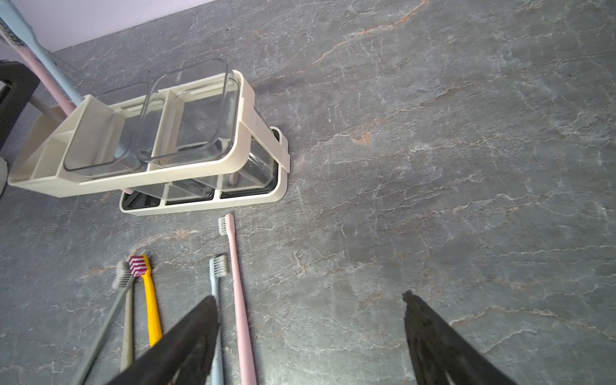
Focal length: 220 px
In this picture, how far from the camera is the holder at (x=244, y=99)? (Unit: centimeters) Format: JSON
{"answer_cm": 17.1}
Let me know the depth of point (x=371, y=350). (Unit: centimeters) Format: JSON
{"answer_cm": 17.8}
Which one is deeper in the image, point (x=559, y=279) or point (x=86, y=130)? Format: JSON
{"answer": "point (x=86, y=130)"}
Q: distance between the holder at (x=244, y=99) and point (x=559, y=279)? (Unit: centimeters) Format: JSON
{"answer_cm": 27.1}
